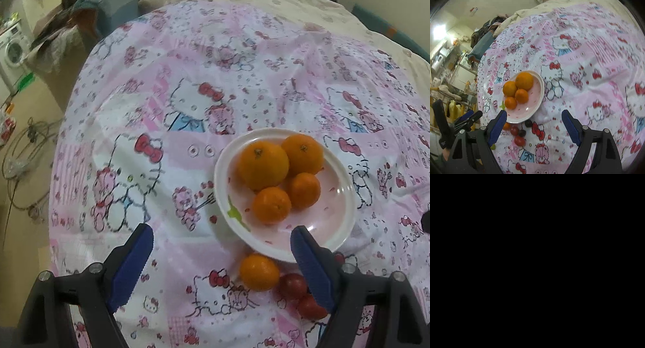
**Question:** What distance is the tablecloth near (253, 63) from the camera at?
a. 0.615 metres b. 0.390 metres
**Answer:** b.

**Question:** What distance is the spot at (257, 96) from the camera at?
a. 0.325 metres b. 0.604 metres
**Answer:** a.

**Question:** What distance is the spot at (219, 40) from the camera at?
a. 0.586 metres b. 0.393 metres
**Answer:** b.

